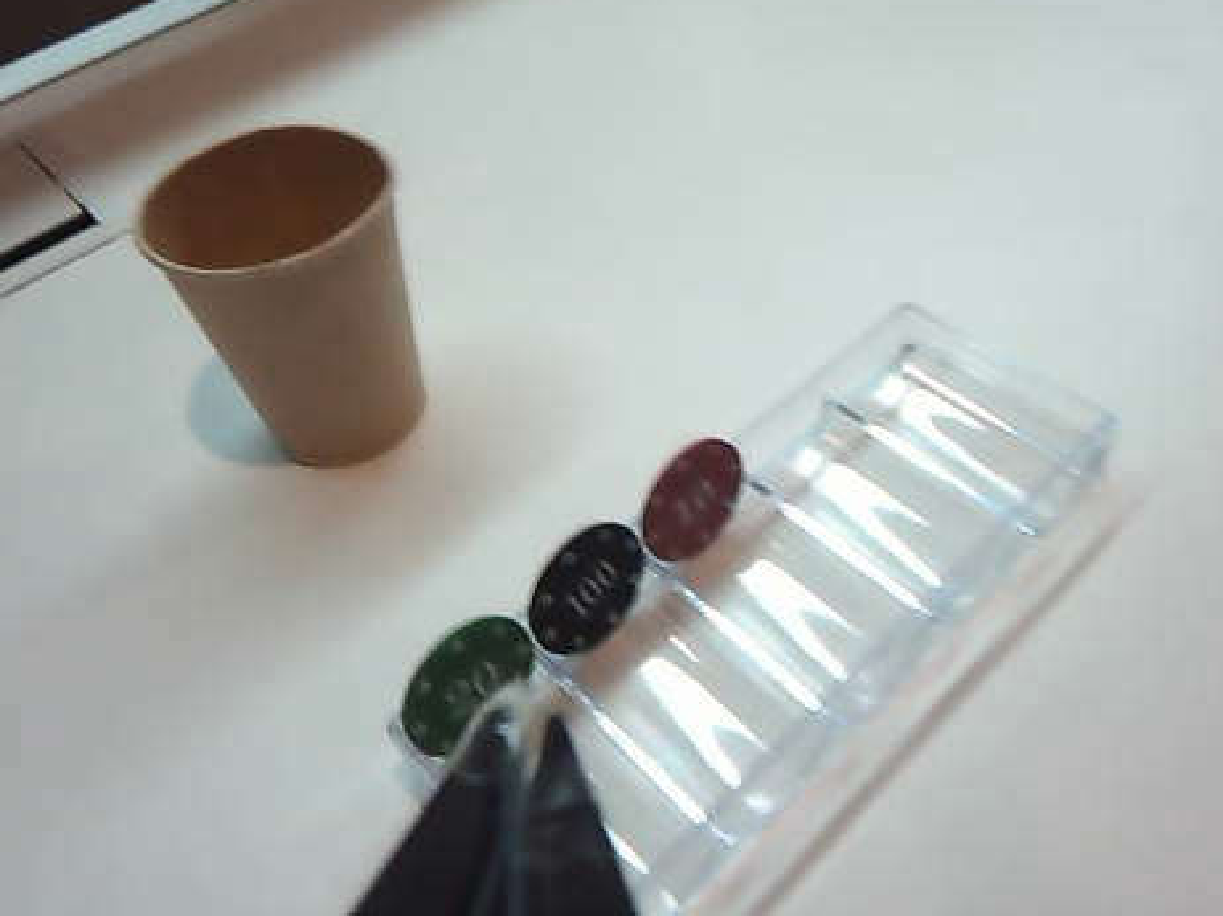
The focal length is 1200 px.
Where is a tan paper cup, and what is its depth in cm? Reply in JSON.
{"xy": [289, 295], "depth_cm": 33.7}
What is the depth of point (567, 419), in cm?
39.9
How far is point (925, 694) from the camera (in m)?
0.313
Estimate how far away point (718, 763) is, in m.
0.305
